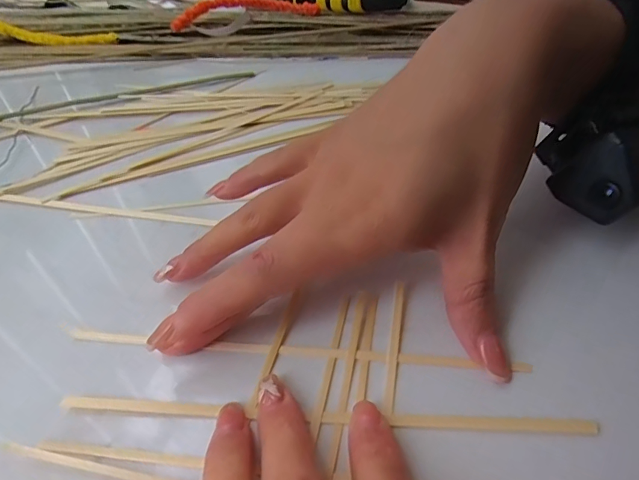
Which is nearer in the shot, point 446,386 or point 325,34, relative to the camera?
point 446,386

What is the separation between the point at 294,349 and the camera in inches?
6.64

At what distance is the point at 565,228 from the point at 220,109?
220 mm

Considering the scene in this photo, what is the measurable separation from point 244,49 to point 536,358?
32.2 cm

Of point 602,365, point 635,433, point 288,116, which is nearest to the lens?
point 635,433

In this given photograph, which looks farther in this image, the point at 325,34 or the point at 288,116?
the point at 325,34

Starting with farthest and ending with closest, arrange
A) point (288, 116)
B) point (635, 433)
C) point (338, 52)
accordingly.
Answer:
point (338, 52) > point (288, 116) > point (635, 433)

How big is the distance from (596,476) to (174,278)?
0.535ft

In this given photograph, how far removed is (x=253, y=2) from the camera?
0.384m

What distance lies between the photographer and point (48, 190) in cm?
25.0

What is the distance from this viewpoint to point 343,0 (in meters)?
0.379

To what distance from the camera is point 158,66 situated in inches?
14.27

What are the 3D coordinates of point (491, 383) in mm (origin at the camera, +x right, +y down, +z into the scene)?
(59, 49, 150)

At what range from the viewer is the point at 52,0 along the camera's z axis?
1.567 ft

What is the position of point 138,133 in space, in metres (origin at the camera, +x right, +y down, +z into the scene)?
(-0.110, -0.065, 0.288)

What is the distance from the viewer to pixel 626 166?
15.9cm

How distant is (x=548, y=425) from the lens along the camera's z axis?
0.138m

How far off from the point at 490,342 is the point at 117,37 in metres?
0.384

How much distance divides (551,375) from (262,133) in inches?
8.12

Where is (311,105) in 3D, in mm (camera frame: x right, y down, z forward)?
(-5, -88, 298)

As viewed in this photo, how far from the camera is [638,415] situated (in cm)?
13.9

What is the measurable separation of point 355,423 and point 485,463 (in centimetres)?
4.1

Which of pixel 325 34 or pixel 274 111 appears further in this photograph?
pixel 325 34
